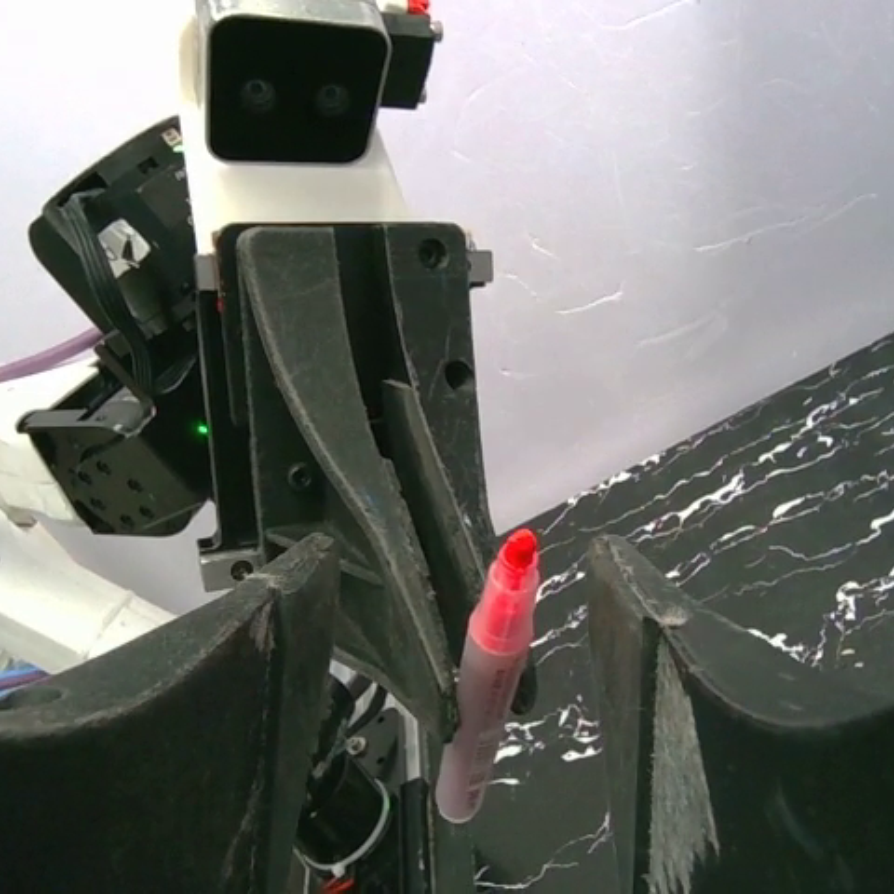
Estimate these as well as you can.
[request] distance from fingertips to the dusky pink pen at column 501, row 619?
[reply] 2.4 cm
